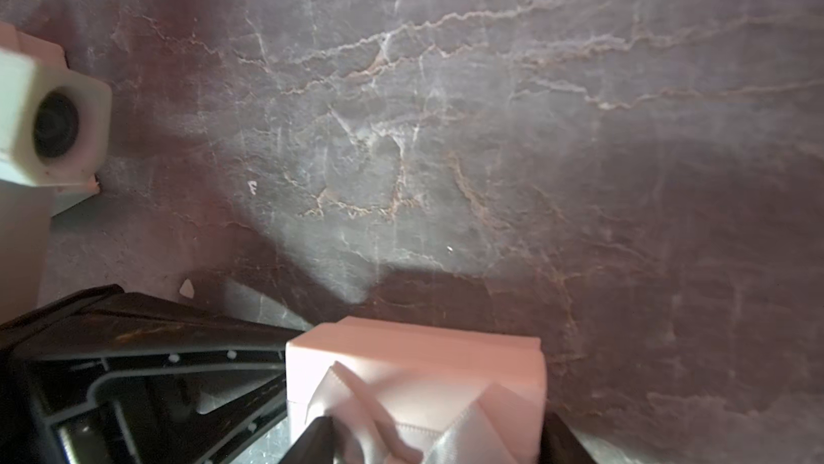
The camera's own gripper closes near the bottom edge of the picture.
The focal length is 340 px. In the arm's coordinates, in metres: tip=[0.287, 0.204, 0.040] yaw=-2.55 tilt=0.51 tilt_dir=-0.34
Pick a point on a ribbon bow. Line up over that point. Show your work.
Ribbon bow: pixel (444, 452)
Spot straight below the gripper: (431, 438)
Offset right in the picture: about 0.007 m
Offset up in the picture: about 0.005 m (measured in the arm's xy plane; from this camera angle, the point appears below the landing spot)
Picture right, in the arm's axes = (cos(yaw), sin(yaw)) = (cos(-2.55), sin(-2.55)) = (-0.830, -0.558)
Picture up, in the arm's axes = (-sin(yaw), cos(yaw)) = (0.558, -0.830)
Move = offset right * picture right + offset up * picture up = 0.007 * (-0.830, -0.558) + 0.005 * (0.558, -0.830) = (-0.003, -0.008) m
Target = tip + move = (0.287, 0.204) + (-0.003, -0.008) = (0.284, 0.196) m
Length of the move = sqrt((-0.003)^2 + (-0.008)^2) = 0.009 m
Lined up before moving (within 0.02 m)? 0.009 < 0.02, so yes
